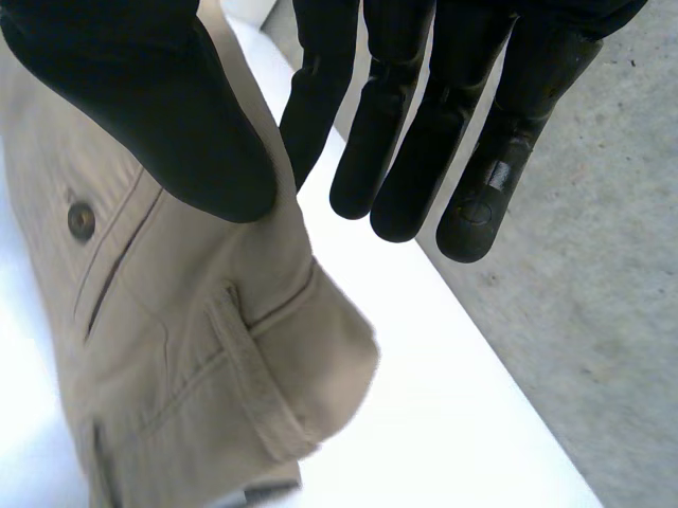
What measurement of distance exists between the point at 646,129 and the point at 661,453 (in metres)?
0.468

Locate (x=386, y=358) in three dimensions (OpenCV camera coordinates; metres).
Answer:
(0.064, 0.135, 0.524)

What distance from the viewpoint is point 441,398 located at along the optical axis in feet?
1.794

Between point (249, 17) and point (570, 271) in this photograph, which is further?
point (249, 17)

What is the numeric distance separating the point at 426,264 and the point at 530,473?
0.362m

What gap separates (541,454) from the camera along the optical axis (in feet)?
2.051

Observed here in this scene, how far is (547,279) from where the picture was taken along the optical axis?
0.674m

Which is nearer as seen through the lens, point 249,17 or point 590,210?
point 590,210

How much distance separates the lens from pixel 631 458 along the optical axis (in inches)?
24.59

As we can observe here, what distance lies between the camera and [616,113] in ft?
1.963

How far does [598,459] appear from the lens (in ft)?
2.137

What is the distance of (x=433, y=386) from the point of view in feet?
1.809

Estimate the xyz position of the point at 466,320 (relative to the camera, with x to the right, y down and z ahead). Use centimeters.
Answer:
(23.3, 12.4, 74.0)

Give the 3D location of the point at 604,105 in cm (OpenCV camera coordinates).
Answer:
(39.4, -21.3, 60.5)

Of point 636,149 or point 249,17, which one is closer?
point 636,149

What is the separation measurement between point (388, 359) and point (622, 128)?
18.62 inches

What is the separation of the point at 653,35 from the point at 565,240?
301mm

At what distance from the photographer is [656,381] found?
598mm

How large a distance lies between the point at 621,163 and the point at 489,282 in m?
0.266

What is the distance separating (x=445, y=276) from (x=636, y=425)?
0.362 metres

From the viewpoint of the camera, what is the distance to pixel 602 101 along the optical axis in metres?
0.607
